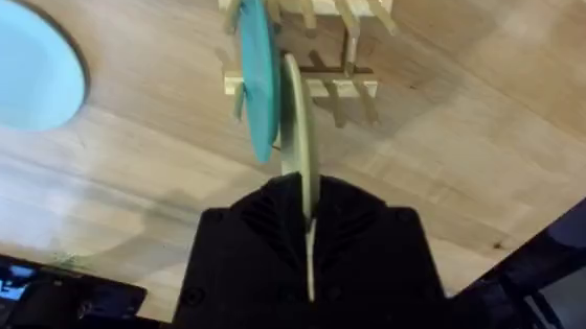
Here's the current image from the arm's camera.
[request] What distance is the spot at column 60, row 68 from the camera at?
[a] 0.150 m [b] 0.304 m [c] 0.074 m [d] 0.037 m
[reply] [b]
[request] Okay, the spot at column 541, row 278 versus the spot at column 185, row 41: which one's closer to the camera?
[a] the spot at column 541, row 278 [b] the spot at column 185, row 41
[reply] [b]
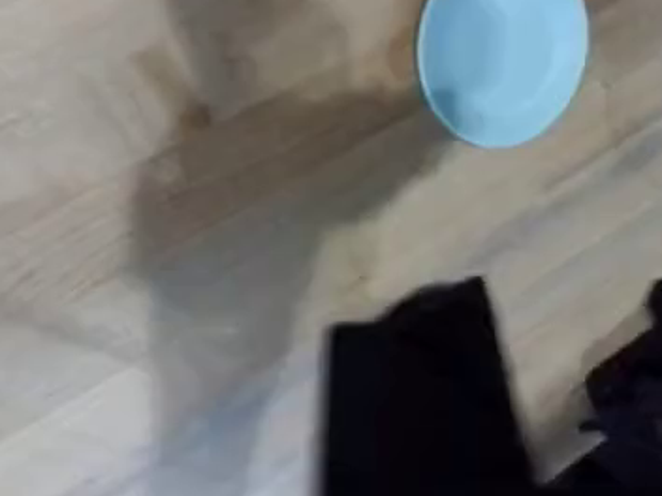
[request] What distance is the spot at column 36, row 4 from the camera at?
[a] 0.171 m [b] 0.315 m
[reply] [b]
